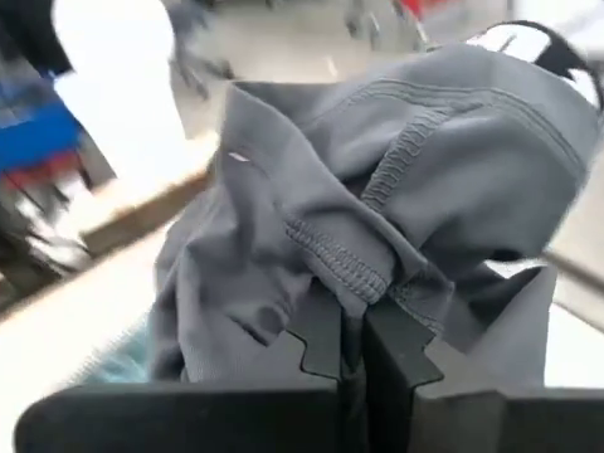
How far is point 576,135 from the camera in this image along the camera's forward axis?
107 millimetres

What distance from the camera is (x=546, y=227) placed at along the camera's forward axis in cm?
11.1

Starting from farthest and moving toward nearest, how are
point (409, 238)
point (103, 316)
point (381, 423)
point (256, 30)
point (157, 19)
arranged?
1. point (256, 30)
2. point (157, 19)
3. point (103, 316)
4. point (409, 238)
5. point (381, 423)

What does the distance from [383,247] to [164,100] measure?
189.4 cm

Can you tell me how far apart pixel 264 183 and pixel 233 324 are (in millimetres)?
39

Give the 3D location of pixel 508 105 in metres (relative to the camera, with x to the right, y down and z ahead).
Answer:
(0.053, -0.031, 0.103)

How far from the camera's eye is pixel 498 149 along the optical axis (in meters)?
0.10

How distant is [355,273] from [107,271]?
2.027 feet

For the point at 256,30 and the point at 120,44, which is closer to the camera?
the point at 120,44

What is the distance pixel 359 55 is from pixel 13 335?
2935 mm

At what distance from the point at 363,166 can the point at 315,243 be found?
0.02 metres

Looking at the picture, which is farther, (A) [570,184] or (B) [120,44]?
(B) [120,44]

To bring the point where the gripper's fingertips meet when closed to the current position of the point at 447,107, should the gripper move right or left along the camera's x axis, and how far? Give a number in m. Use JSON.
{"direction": "right", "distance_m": 0.025}

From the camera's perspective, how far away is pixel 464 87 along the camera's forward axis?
10.7cm

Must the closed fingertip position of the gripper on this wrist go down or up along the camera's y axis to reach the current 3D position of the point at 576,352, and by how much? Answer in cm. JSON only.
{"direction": "down", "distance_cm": 12.2}

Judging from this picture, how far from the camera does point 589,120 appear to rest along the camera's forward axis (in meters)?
0.11

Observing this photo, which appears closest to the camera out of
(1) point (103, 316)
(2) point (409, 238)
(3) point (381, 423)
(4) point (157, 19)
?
(3) point (381, 423)

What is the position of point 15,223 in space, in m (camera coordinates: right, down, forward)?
(-0.395, -0.004, 0.564)

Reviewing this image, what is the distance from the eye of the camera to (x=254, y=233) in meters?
0.11

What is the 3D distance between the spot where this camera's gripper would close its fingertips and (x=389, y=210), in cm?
2.6

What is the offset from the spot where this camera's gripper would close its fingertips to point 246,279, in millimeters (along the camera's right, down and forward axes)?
(-27, -5, 4)

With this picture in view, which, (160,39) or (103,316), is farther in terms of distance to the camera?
(160,39)

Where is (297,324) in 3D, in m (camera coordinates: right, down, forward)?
(-0.001, 0.019, 0.079)

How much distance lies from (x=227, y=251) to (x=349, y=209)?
0.04 metres

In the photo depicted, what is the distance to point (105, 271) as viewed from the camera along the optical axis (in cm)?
62.6

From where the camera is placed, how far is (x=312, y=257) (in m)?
0.10

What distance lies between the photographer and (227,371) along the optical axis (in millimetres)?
105
